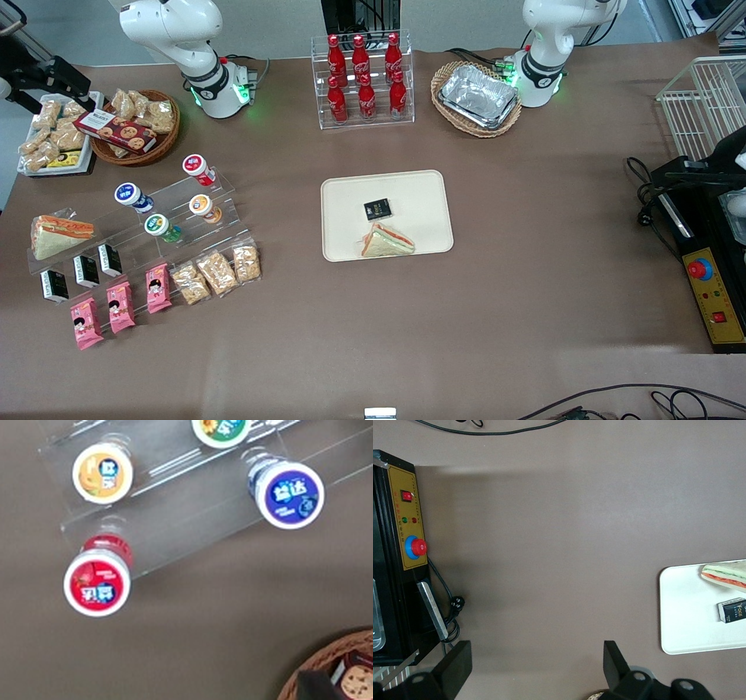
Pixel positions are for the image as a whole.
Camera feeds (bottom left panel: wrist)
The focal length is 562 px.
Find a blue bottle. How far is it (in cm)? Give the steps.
Location: (289, 493)
Endpoints: (273, 524), (294, 460)
Size in the image = √((294 − 273)² + (524 − 460)²) = 67 px
Real size ≈ 5.5 cm
Depth = focal length × real size / size in the image = 562 × 5.5 / 67 = 46.1 cm
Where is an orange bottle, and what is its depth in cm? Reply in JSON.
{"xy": [102, 471], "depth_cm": 51.7}
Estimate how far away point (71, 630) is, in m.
0.716
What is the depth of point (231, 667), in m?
0.724
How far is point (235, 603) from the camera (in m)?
0.713
